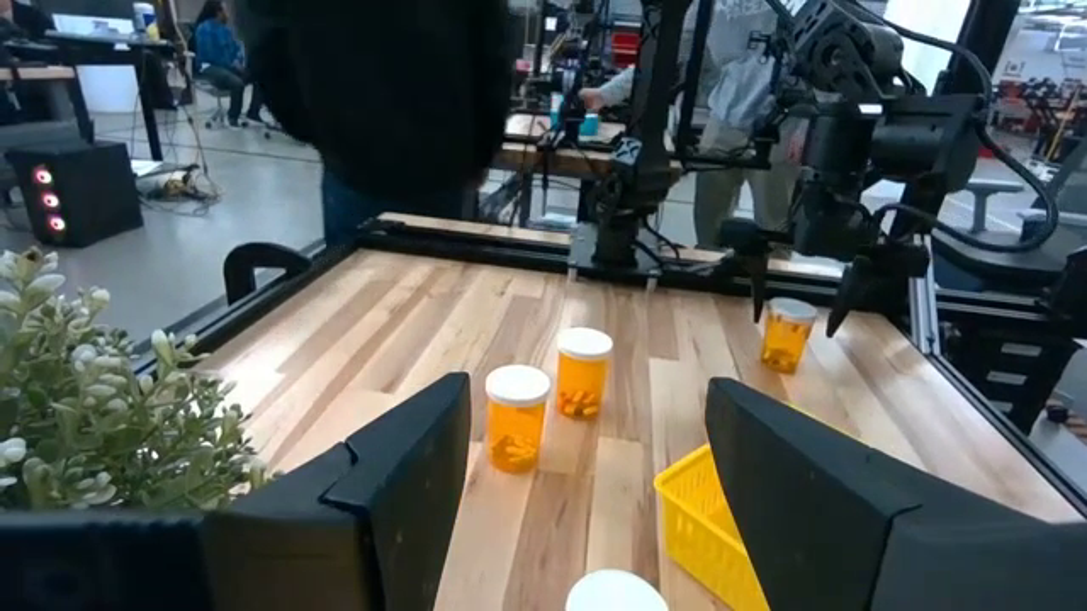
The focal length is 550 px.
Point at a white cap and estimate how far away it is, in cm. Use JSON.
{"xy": [518, 384], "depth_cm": 38.2}
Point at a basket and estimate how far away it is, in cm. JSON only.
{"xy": [704, 545], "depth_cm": 30.4}
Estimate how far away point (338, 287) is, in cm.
66.5
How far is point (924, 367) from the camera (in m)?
0.59
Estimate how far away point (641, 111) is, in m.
0.66
